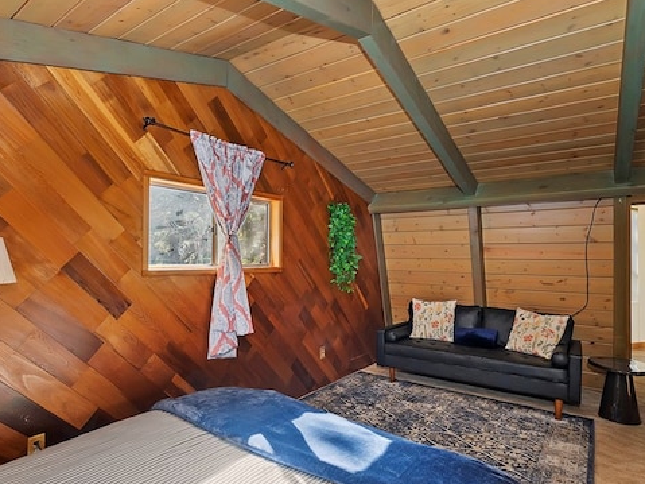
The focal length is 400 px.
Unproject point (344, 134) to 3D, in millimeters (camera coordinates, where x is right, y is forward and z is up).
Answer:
(206, 3938, 1047)

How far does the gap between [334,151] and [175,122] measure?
1852mm

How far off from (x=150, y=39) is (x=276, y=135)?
139 centimetres

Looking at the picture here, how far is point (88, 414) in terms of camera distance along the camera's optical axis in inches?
90.6

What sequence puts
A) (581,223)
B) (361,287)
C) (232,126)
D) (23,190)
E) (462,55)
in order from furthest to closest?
(361,287) > (581,223) > (232,126) > (462,55) > (23,190)

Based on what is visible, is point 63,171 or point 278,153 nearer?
point 63,171

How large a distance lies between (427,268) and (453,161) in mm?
1678

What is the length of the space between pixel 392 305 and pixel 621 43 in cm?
376

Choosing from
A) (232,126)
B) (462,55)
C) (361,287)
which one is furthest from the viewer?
(361,287)

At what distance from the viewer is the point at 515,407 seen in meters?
3.62

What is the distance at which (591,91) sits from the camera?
9.12 feet

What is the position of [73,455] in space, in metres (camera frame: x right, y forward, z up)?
(-0.99, 1.54, -0.85)

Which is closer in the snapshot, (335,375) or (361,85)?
(361,85)

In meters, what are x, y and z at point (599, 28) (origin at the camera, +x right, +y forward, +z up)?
(1.59, 2.36, 1.22)

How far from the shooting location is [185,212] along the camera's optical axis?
3.05m

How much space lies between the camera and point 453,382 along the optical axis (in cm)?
433

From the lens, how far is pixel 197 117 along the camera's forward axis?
3.03m

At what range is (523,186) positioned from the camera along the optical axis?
4.10 metres

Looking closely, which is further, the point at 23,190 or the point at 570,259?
the point at 570,259

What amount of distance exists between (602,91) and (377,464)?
2814 mm

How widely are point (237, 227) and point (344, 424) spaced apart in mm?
1850

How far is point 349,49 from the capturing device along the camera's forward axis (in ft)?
9.31

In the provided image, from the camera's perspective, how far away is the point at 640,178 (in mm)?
3602
